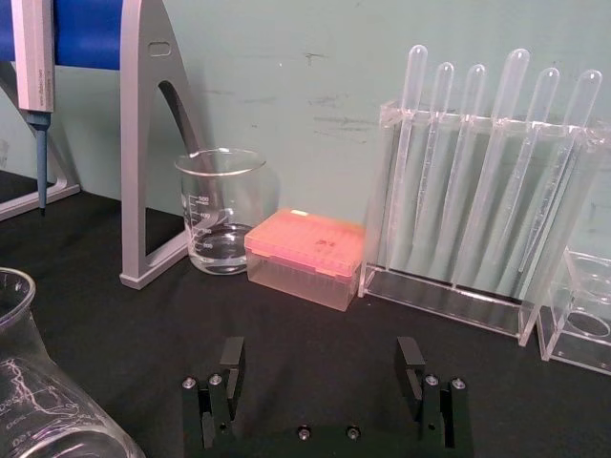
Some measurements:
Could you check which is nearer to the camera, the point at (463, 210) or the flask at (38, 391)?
It's the flask at (38, 391).
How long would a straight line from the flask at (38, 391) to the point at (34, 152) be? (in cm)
I get 61.6 cm.
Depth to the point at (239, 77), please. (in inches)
I'd estimate 16.3 in.
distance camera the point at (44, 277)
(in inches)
It's about 15.5 in away.
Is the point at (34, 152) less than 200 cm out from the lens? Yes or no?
Yes
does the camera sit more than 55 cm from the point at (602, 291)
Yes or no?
No
